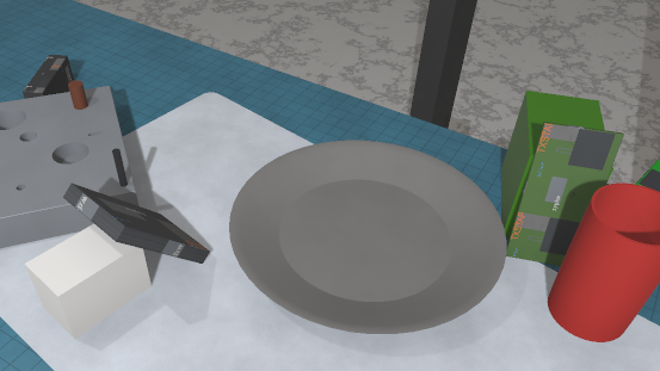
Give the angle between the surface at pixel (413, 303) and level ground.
About 22°.
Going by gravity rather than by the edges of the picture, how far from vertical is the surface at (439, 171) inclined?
About 68°.
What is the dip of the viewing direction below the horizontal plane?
About 40°.
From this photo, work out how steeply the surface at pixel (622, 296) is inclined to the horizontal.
About 89°.
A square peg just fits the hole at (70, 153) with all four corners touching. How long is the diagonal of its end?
About 0.04 metres.
